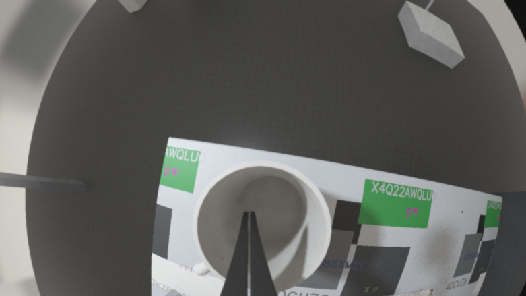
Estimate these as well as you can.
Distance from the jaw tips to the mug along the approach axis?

approx. 5.1 centimetres

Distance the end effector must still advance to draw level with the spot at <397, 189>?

approx. 5.6 centimetres

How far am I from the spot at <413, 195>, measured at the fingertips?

approx. 22.8 centimetres

